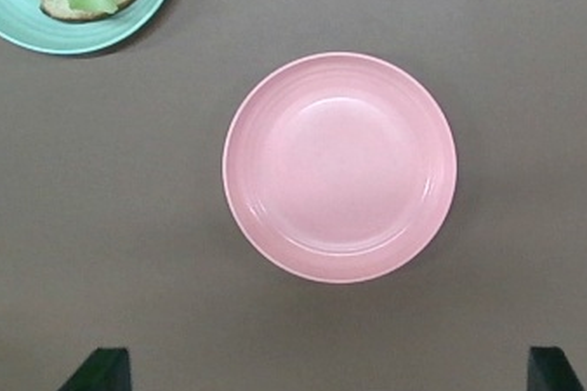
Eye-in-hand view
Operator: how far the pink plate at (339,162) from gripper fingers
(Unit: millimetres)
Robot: 420 millimetres
